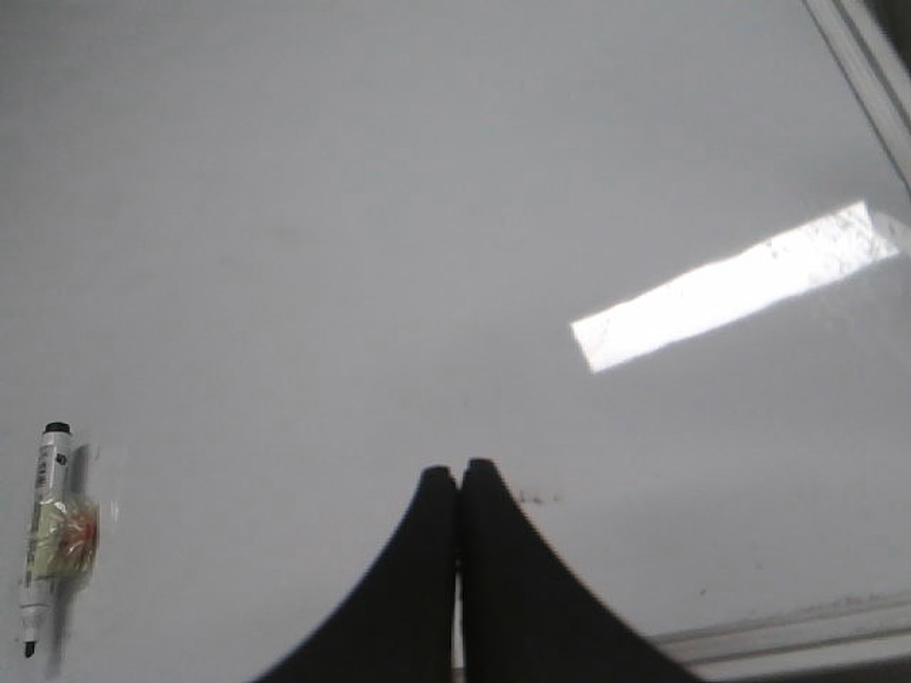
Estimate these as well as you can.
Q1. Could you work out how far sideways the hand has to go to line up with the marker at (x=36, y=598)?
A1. 23.4 centimetres to the left

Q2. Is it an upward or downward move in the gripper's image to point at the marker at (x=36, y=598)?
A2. down

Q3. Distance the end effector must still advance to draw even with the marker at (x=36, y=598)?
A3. ~21.7 centimetres

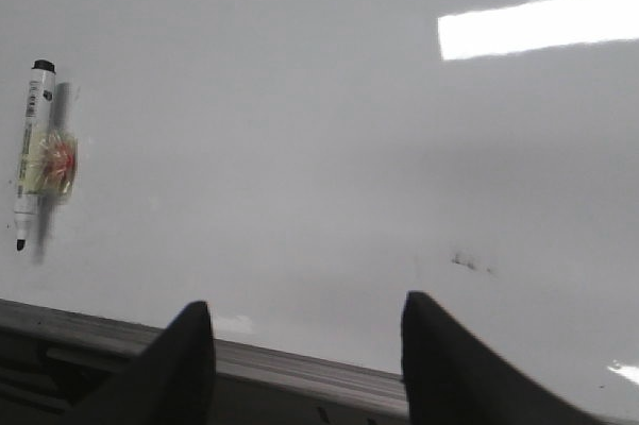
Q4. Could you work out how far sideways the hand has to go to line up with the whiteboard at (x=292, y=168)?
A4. 0.6 centimetres to the left

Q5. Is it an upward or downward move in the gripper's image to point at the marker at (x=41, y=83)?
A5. up

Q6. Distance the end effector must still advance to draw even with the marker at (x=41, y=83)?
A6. ~27.7 centimetres

